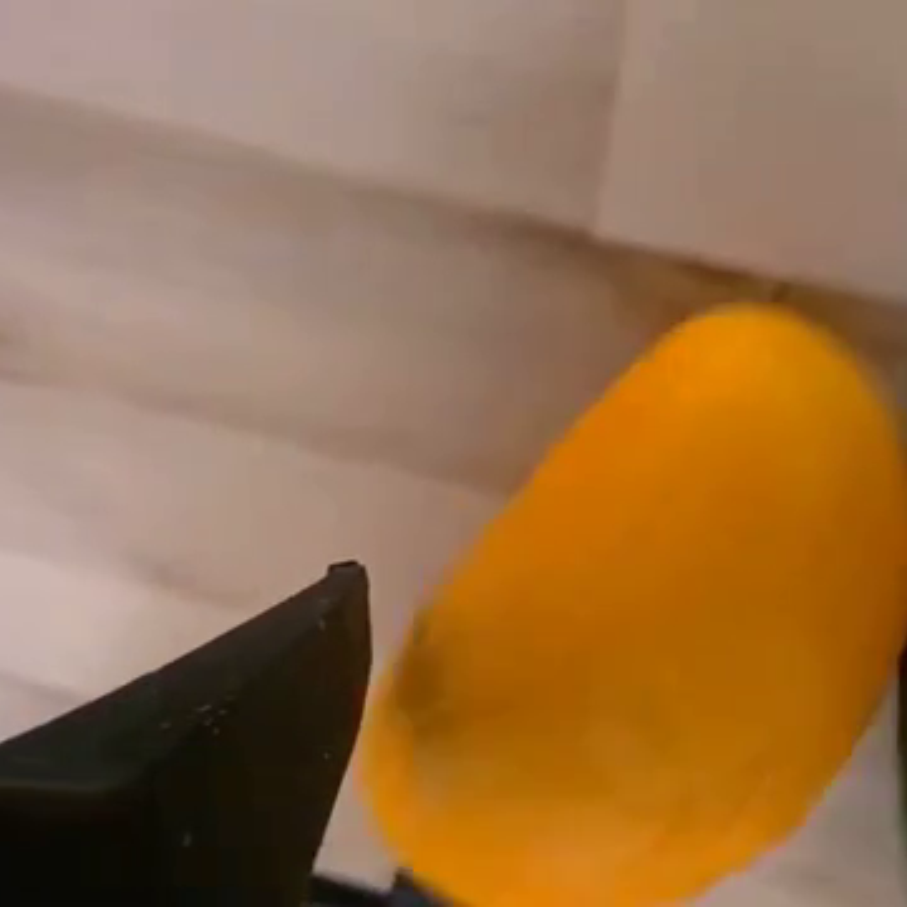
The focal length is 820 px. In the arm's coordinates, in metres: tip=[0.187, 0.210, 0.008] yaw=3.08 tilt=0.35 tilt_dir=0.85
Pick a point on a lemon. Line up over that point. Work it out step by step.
Lemon: pixel (648, 618)
Going straight down, the gripper lands at: (648, 599)
Gap right in the image ≈ 0.002 m
Gap up in the image ≈ 0.015 m (measured in the arm's xy plane; from this camera angle, the point appears below the landing spot)
Image right, in the arm's axes = (cos(yaw), sin(yaw)) = (cos(3.08), sin(3.08)) = (-0.998, 0.062)
Image up, in the arm's axes = (-sin(yaw), cos(yaw)) = (-0.062, -0.998)
Move = gap right × image right + gap up × image up = 0.002 × (-0.998, 0.062) + 0.015 × (-0.062, -0.998) = (-0.003, -0.015) m
New position = tip + move = (0.187, 0.210) + (-0.003, -0.015) = (0.184, 0.195) m
Distance to move = √((-0.003)² + (-0.015)²) = 0.015 m
Lined up before the move (within 0.02 m)? 0.015 < 0.02, so yes
